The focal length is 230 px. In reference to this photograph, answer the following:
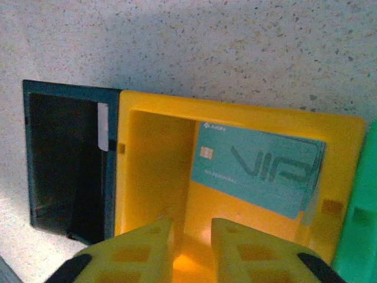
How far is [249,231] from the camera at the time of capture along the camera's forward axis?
0.249ft

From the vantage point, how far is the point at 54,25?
11.49 inches

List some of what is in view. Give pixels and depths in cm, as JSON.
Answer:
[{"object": "card", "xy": [252, 170], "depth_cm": 16.7}, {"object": "yellow bin", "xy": [236, 110], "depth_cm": 10.2}]

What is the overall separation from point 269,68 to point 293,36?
0.082ft

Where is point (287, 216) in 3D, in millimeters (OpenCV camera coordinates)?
(70, 51, 162)

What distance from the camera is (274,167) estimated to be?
0.521 ft

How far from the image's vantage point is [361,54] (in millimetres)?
136

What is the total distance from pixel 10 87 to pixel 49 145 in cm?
25.0

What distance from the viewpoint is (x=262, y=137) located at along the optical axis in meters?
0.160

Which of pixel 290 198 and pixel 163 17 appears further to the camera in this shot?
pixel 163 17

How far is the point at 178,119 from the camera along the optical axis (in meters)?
0.170

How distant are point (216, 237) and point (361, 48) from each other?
141 mm

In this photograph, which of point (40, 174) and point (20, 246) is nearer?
point (40, 174)

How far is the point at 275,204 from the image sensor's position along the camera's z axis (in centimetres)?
16.4

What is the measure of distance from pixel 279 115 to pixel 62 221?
0.247m

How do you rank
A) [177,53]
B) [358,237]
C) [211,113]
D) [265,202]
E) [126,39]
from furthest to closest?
[126,39] → [177,53] → [265,202] → [211,113] → [358,237]

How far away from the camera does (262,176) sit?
164 millimetres

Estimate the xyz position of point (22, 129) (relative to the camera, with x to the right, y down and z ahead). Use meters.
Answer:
(-0.274, -0.023, 0.376)
